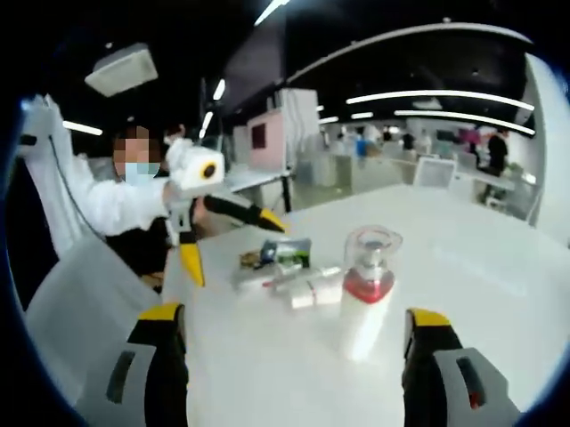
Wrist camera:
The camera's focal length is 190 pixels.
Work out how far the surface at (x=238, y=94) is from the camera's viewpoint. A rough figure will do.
Approx. 64 cm

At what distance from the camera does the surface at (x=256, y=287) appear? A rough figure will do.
Approx. 33 cm

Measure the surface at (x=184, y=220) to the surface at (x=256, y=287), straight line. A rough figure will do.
Approx. 19 cm

